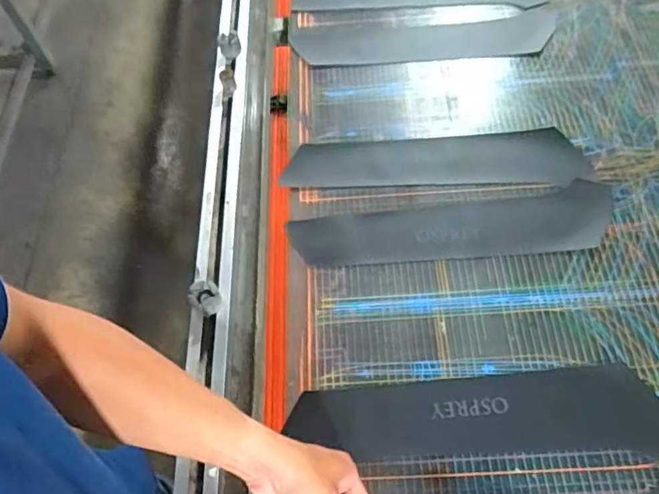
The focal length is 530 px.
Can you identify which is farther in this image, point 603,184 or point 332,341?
point 603,184

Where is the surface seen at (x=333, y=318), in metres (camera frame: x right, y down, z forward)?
(0.006, 0.099, 0.734)

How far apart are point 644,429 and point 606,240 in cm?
26.0

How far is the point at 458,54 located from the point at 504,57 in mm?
82

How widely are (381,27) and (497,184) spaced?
0.409 metres

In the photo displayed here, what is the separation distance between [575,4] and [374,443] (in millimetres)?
872

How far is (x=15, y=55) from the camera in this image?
242.8 centimetres

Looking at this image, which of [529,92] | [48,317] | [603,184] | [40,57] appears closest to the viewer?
[48,317]

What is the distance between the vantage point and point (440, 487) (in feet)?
2.027

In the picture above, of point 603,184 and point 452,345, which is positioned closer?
point 452,345

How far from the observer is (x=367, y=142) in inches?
34.98

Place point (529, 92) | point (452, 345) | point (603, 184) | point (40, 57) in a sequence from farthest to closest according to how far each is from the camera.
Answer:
1. point (40, 57)
2. point (529, 92)
3. point (603, 184)
4. point (452, 345)

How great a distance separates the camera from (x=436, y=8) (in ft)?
3.401

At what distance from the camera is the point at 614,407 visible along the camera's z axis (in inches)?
24.94

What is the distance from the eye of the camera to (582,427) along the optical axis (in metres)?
0.629

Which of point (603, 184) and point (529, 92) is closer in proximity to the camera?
point (603, 184)

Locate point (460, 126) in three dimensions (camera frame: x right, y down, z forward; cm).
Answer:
(21.6, -20.0, 88.1)

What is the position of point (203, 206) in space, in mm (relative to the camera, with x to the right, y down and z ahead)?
(-188, -60, 802)

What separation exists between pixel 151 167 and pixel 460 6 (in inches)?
54.54

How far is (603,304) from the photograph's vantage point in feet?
2.313

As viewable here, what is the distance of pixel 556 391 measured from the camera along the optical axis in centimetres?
65.0

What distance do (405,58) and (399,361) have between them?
1.856ft

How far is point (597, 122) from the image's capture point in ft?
2.800
